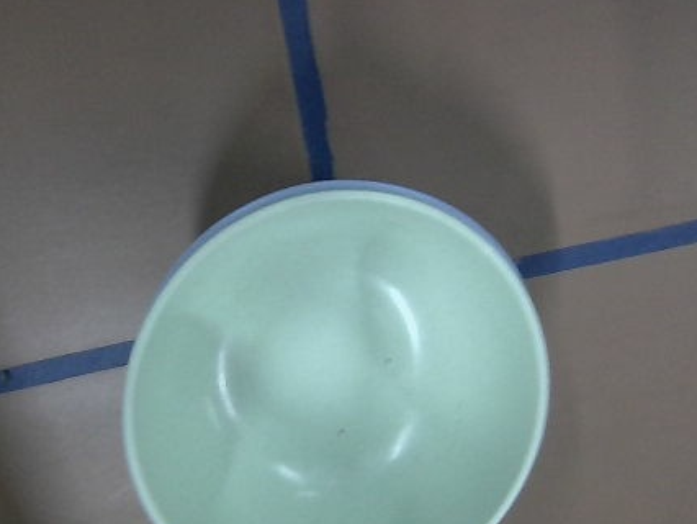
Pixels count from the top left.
Query: how far away is the surface at (x=563, y=140) from the surface at (x=460, y=444)
Give it in centimeters. Leave out the unit.
Result: 12.3
Query: Not the pixel distance, the real one: how far is the surface at (x=162, y=64) from the surface at (x=401, y=90)? Give it in centimeters. Leave out the unit.
Result: 8.6
Query: Taking depth into account, what's the distance between the surface at (x=249, y=456) and the surface at (x=584, y=420)? Give it in centimeters. Leave out the unit.
Result: 15.0
Query: How far is the surface at (x=563, y=140) from where the picture was taken? Give it in centimeters. Leave out the unit.
Result: 29.4
